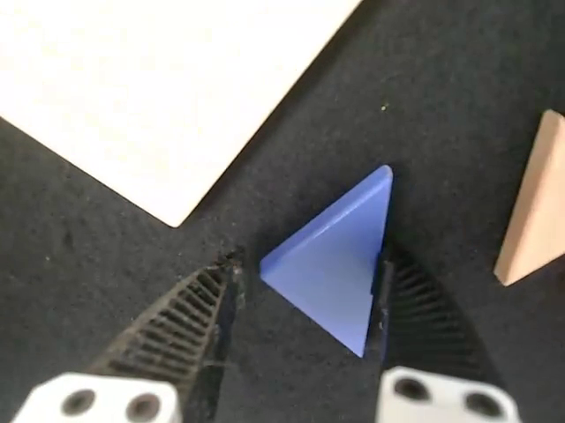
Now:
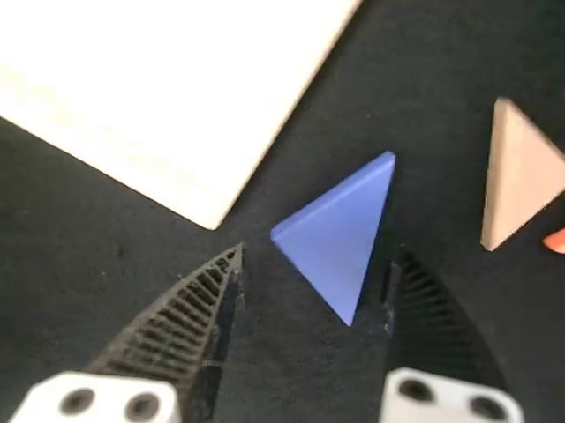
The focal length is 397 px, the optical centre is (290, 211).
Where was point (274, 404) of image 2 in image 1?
[237, 413]
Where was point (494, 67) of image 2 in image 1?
[551, 69]
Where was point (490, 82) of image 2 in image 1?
[542, 87]
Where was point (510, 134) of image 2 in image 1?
[555, 155]
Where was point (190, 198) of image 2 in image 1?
[152, 188]
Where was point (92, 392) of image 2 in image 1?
on the gripper
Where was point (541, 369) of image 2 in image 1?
[532, 407]
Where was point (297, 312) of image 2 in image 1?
[272, 324]
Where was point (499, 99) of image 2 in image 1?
[547, 112]
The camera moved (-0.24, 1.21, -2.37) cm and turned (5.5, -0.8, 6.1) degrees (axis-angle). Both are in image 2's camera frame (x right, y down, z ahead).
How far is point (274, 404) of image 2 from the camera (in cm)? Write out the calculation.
Match in image 1: (237, 413)
Lens distortion: small
Corrected for the turn = (237, 413) rotated by (-5.5, 0.8, -6.1) degrees = (265, 468)
Shift in y = 468 - 404 = 64 px
Pixels from centre = 468 - 211 = 257 px
Depth = (focal length * move down - pixels from centre * move ahead) / shift = (397 * 1.21 - 257 * (-2.37)) / 64 = (480.37 - (-609.09)) / 64 = 1089.46 / 64 = 17.0 cm
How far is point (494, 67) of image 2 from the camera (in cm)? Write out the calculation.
Match in image 1: (551, 69)
Lens distortion: small
Corrected for the turn = (551, 69) rotated by (-5.5, 0.8, -6.1) degrees = (536, 83)
Shift in x = 536 - 494 = 42 px
Pixels from centre = 536 - 290 = 246 px
Depth = (focal length * move right - pixels from centre * move ahead) / shift = (397 * (-0.24) - 246 * (-2.37)) / 42 = (-95.28 - (-583.02)) / 42 = 487.74 / 42 = 11.6 cm
